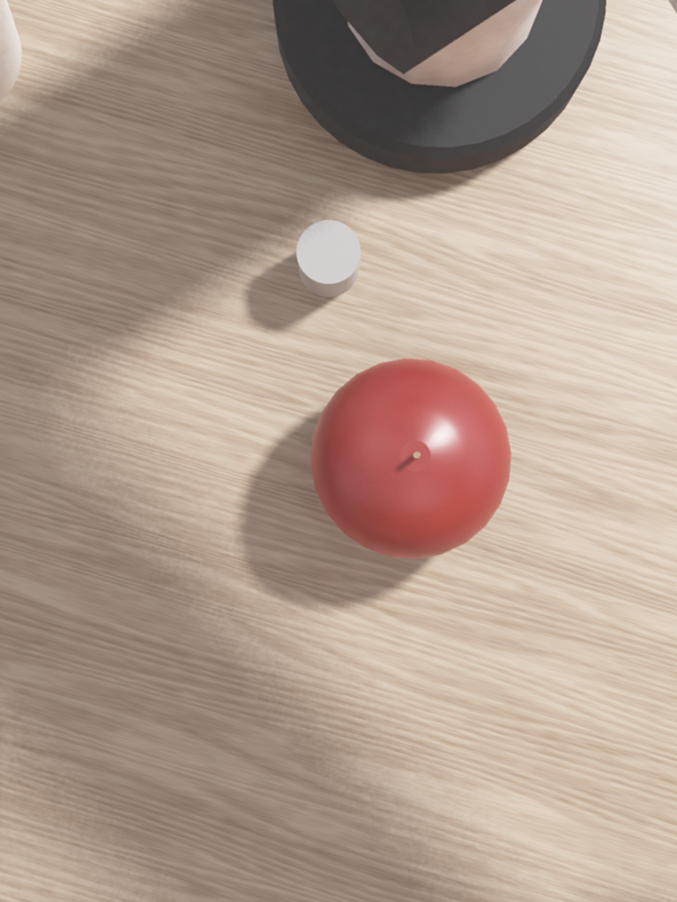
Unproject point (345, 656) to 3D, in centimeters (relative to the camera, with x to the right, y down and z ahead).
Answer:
(0.3, 9.2, 62.4)

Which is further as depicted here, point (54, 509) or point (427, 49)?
point (54, 509)

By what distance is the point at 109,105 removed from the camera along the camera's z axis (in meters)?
0.633

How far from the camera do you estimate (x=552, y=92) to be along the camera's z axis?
1.963 feet

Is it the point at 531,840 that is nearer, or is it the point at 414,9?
the point at 414,9

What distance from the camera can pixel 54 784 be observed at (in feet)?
2.041

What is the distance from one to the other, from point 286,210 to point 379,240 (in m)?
0.044

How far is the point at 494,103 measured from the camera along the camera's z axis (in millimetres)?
598

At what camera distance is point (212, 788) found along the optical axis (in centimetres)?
62.2

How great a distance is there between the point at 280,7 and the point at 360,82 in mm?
47

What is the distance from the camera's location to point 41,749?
62.3cm

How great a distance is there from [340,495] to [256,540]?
0.076 metres

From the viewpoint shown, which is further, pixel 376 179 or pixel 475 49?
pixel 376 179

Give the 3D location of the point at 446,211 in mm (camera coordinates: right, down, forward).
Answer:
(49, -108, 632)

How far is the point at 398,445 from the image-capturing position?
0.551m

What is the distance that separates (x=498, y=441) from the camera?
22.32 inches

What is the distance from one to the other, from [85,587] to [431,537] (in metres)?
0.164

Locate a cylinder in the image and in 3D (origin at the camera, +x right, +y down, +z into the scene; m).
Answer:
[329,258], at (-0.004, -0.081, 0.592)
